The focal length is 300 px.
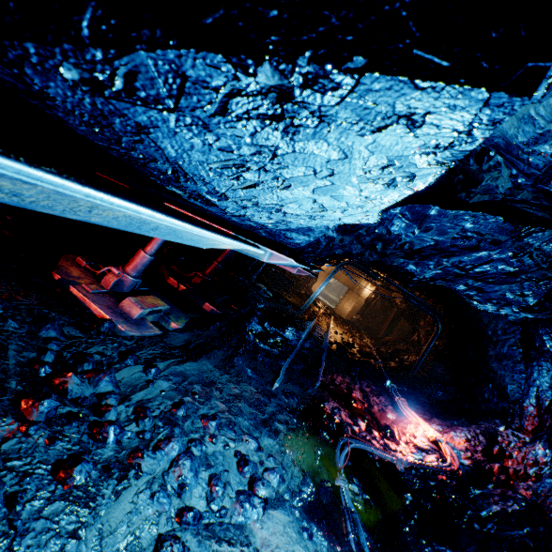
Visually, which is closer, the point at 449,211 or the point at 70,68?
the point at 70,68

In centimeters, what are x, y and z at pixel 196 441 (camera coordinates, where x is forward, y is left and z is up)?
(328, 87, -181)

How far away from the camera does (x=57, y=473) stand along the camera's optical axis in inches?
84.8

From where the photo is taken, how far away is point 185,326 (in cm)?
571

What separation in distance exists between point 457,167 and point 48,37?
207 inches

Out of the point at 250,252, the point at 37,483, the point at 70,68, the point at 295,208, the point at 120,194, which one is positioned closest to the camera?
the point at 70,68

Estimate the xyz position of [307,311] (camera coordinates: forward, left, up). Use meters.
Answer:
(16.72, -1.74, -1.96)

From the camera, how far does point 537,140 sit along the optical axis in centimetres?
231

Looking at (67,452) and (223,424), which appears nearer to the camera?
(67,452)

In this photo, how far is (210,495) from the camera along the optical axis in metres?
2.89

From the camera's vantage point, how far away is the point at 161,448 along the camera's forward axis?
2932mm

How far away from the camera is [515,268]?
437cm

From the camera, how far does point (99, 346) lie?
12.2 ft

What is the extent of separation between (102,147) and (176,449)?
304 cm

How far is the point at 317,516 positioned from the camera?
3469 mm

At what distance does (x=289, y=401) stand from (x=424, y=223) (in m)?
3.96

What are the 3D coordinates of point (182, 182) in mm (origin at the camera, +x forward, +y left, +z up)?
(954, 297, 296)

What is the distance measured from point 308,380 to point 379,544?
11.9 feet

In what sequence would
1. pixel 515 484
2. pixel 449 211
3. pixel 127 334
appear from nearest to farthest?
pixel 127 334, pixel 449 211, pixel 515 484

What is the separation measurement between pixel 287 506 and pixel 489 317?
8.13 m

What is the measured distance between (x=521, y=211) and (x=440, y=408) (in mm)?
8521

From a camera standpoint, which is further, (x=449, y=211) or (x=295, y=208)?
(x=449, y=211)

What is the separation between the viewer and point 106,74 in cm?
52
